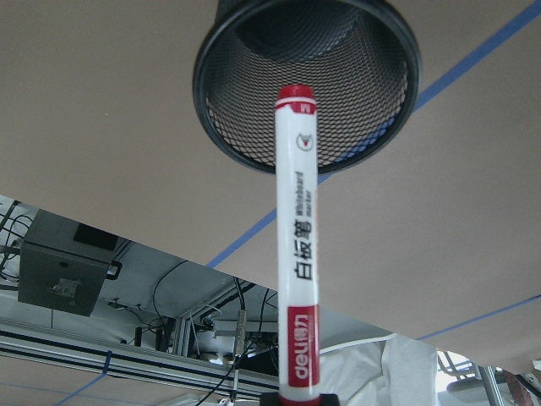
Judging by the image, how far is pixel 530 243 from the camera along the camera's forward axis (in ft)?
1.46

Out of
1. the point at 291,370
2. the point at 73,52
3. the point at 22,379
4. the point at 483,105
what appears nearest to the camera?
the point at 291,370

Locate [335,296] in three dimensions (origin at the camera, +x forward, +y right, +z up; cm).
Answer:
(55.6, 9.1, -13.0)

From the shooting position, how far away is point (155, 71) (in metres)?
0.28

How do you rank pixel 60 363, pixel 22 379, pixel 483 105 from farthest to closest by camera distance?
1. pixel 22 379
2. pixel 60 363
3. pixel 483 105

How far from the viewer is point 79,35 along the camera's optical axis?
255 mm

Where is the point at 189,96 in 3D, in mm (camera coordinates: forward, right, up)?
(293, -60, 80)

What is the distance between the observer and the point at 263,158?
209mm

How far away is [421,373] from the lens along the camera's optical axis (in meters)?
0.92

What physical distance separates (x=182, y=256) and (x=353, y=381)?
0.70m

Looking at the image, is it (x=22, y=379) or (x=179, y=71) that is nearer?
(x=179, y=71)

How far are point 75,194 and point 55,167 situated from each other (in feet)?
0.13

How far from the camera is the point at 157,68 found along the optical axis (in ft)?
0.90

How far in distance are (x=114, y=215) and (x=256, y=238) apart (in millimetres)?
153

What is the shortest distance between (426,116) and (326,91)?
0.12 m

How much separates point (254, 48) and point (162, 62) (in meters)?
0.08

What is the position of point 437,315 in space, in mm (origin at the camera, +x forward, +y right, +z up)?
(609, 259, -172)

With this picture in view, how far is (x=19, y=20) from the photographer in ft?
0.81

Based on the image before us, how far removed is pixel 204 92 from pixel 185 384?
109.2 cm

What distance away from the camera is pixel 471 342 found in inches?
27.93

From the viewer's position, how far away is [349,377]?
3.217ft

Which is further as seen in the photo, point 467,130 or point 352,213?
point 352,213

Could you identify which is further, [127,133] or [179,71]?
[127,133]
